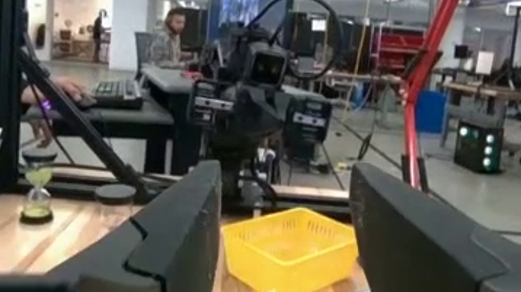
How far ahead of the fingertips, in the direction they point, is the yellow tray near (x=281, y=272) (inches)? Roughly is fine. Reply in plain English.
Answer: Counting only the direction the gripper points, the yellow tray is ahead of the jaw tips by 12 inches.
